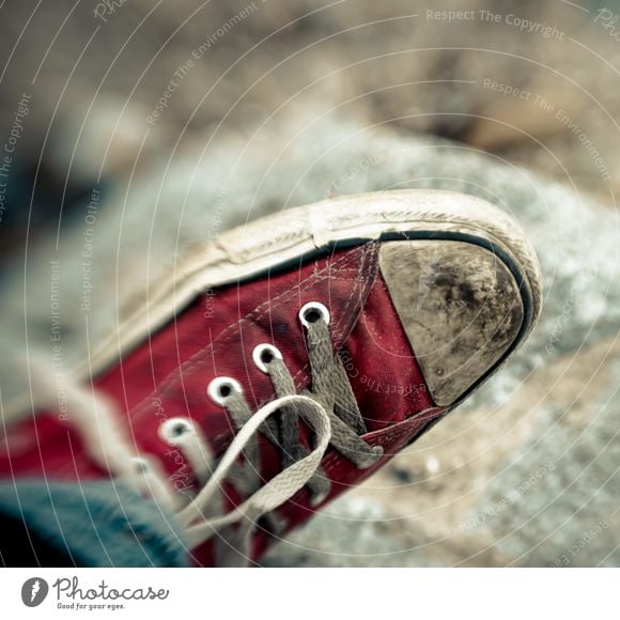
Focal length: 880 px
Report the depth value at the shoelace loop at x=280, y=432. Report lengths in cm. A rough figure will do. 38
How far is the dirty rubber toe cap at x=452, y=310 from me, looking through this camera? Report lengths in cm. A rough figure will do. 38
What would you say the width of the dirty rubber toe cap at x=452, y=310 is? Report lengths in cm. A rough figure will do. 6
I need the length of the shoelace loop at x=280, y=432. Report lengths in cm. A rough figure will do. 10
